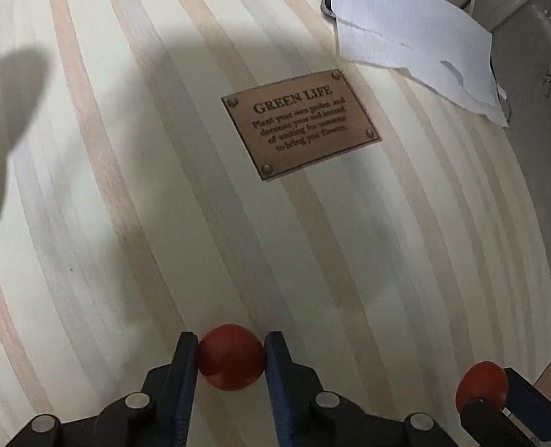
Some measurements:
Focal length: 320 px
Looking through the camera, the spot at (188, 135) is about 14 cm away.
The distance between the lens and the spot at (415, 44) is 17 cm.
The spot at (323, 128) sits 16 cm from the camera.
By my estimate, the spot at (222, 213) is 14 cm from the camera.
The camera depth at the spot at (356, 286) is 15 cm.
